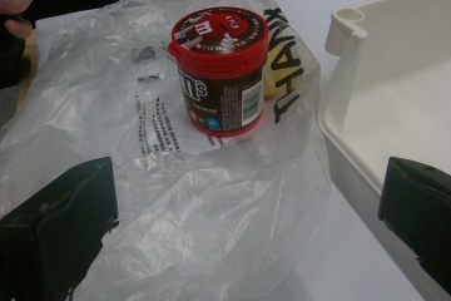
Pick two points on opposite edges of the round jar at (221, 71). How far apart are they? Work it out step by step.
Actual size ≈ 5.5 cm
Opposite edges: (179, 69), (263, 74)
Apparent size = √((263 − 179)² + (74 − 69)²) = 84 px
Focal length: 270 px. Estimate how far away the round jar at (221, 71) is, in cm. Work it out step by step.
Depth = focal length × actual size ÷ apparent size = 270 × 5.5 ÷ 84 = 17.7 cm
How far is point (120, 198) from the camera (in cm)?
14.7
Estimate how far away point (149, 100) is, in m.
0.23
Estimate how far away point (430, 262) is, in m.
0.07
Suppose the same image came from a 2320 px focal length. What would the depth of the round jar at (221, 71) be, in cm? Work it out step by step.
Depth = focal length × actual size ÷ apparent size = 2320 × 5.5 ÷ 84 = 151.9 cm
